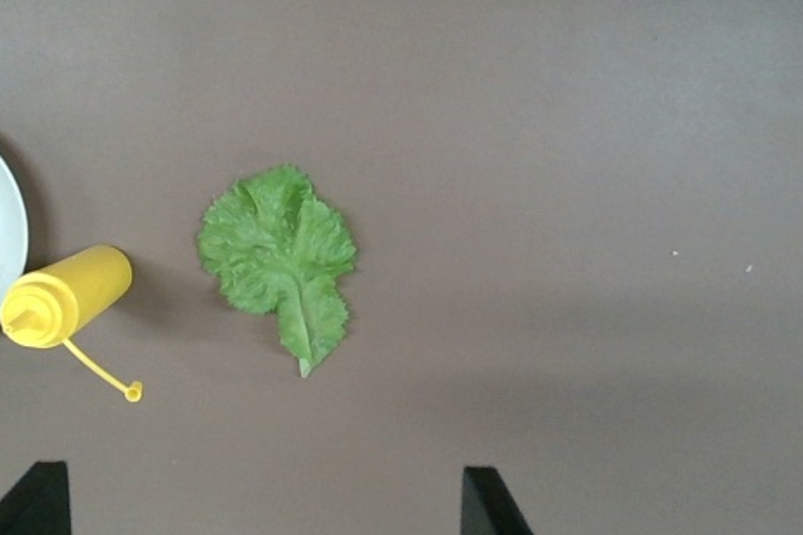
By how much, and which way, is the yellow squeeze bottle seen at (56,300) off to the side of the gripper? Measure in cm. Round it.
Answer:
About 14 centimeters to the left.
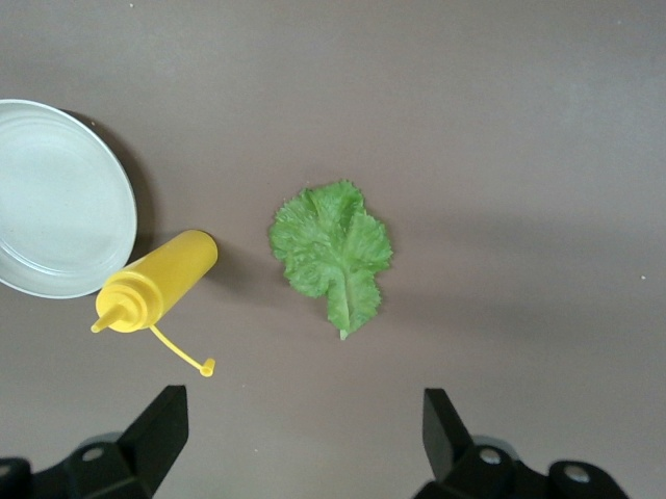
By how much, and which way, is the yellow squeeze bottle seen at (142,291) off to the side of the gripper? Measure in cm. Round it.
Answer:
About 13 centimeters to the left.
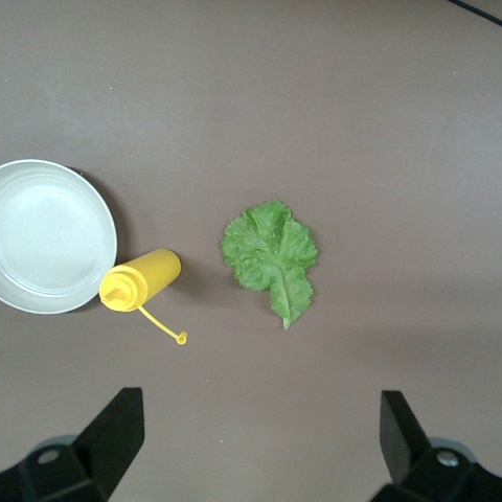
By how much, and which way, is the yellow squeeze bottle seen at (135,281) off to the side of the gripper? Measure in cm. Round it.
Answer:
About 14 centimeters to the left.
